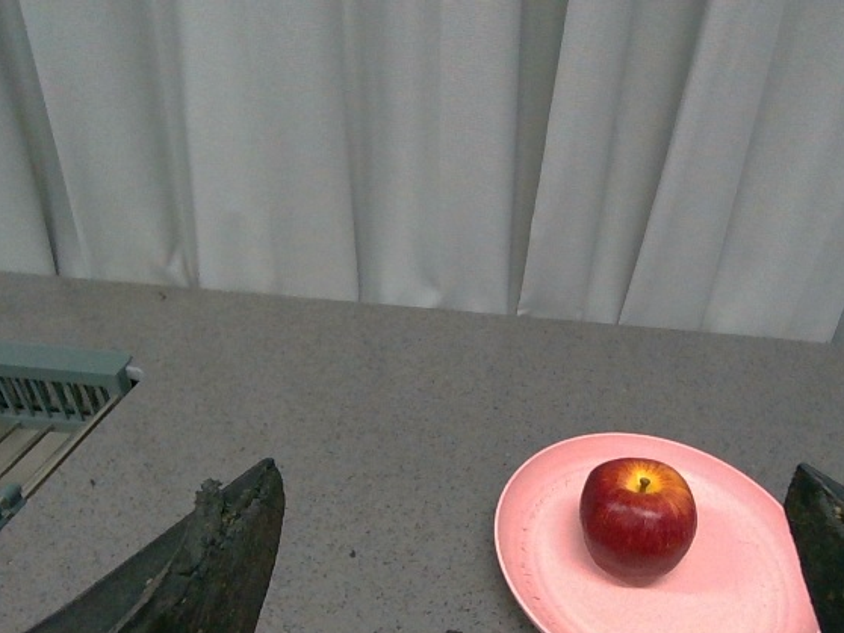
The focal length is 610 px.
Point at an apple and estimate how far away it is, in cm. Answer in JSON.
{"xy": [639, 518], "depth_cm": 38.3}
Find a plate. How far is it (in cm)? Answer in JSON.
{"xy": [719, 620], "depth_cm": 40.0}
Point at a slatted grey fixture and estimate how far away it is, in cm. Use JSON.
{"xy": [52, 395], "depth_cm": 62.2}
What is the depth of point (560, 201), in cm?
66.1
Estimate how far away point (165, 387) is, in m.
0.588
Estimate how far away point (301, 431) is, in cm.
54.4
